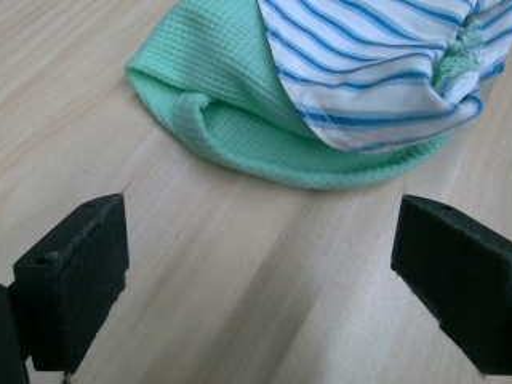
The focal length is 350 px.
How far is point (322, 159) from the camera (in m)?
0.148
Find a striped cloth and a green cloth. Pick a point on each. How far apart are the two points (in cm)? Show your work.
Striped cloth: pixel (364, 52), depth ~ 13.8 cm
Green cloth: pixel (200, 69), depth ~ 14.1 cm
Offset in the image plane ~ 6.6 cm
Depth offset = 14.1 - 13.8 = 0.3 cm
Total distance = sqrt(offset in the image plane**2 + depth offset**2) = sqrt(6.6**2 + 0.3**2) = 6.6 cm
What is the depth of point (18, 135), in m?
0.143
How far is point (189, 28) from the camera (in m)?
0.138
